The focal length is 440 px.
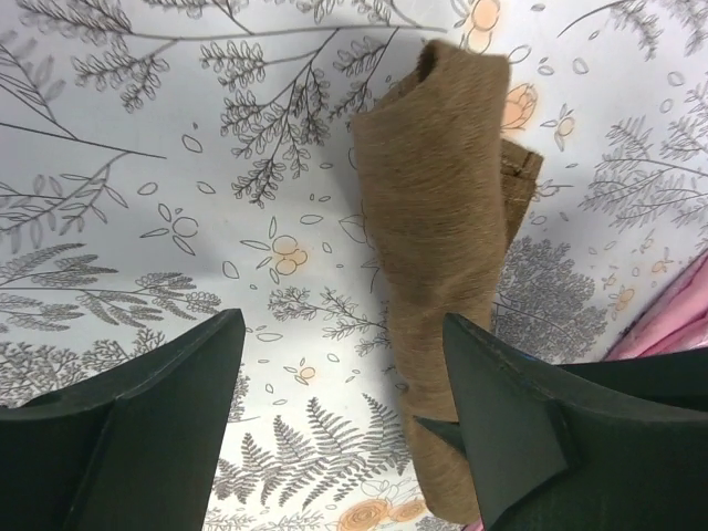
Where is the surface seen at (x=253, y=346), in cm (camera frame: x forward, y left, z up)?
(18.9, 4.0, -3.4)

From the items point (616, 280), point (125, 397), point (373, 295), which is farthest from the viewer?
point (616, 280)

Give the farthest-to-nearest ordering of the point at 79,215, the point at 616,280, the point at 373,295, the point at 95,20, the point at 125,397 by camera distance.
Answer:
1. the point at 616,280
2. the point at 373,295
3. the point at 79,215
4. the point at 95,20
5. the point at 125,397

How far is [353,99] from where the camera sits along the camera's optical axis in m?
0.146

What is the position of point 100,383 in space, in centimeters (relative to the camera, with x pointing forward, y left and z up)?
(8.5, 4.8, -2.2)

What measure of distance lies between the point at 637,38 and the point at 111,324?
233 mm

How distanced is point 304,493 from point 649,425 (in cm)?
25.4

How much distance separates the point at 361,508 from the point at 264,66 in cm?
28.3

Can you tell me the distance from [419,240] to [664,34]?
0.451 feet

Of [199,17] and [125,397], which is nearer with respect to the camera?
[125,397]

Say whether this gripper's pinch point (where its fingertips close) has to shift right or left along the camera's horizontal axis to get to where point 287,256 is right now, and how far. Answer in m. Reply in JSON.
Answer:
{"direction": "left", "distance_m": 0.021}

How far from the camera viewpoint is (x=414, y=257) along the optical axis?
0.490ft

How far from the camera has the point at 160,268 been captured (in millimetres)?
156

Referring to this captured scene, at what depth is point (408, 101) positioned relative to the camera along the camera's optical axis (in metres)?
0.118

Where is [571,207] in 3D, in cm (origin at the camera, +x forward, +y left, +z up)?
(20.8, -10.9, 3.0)

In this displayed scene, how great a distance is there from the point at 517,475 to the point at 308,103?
120 mm

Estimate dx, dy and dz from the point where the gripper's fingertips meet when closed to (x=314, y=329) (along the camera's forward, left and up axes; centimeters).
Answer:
(4.6, 1.2, -0.9)

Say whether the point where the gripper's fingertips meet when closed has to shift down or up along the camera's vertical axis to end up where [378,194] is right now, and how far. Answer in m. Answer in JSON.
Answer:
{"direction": "up", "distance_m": 0.042}

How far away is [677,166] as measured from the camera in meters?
0.218

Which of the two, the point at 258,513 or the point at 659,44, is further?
the point at 258,513

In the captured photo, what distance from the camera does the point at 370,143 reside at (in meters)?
0.131

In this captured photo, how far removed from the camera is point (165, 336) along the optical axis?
172 mm

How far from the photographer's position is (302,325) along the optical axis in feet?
0.630

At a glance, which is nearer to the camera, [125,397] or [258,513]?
[125,397]

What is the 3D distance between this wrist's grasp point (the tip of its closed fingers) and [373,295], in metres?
0.050

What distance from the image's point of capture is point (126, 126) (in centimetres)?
12.9

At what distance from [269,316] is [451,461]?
0.415 feet
